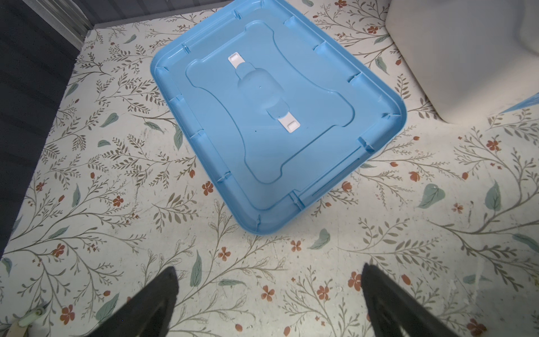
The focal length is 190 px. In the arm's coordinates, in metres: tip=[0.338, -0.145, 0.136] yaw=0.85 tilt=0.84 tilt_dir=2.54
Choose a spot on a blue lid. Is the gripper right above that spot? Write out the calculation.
Blue lid: pixel (283, 111)
Spot straight below the gripper: (282, 261)
Gap right in the picture ≈ 0.007 m
Gap up in the picture ≈ 0.175 m
Picture right, in the arm's axes = (cos(yaw), sin(yaw)) = (cos(0.85), sin(0.85)) = (0.660, 0.751)
Picture up, in the arm's axes = (-sin(yaw), cos(yaw)) = (-0.751, 0.660)
Move = gap right × picture right + gap up × picture up = 0.007 × (0.660, 0.751) + 0.175 × (-0.751, 0.660) = (-0.127, 0.121) m
New position = tip + move = (0.338, -0.145) + (-0.127, 0.121) = (0.211, -0.024) m
Length of the move = √((-0.127)² + 0.121²) = 0.175 m
Lined up (within 0.02 m)? 0.175 ≥ 0.02, so no
